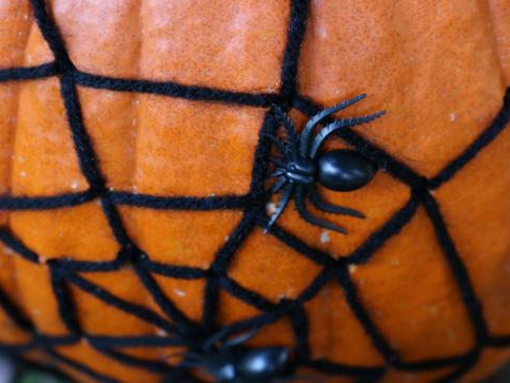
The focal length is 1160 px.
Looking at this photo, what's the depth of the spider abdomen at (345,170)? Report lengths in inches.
13.8 inches.

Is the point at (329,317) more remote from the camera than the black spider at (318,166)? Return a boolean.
True

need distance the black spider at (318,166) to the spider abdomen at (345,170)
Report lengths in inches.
Straight line: 0.3 inches.

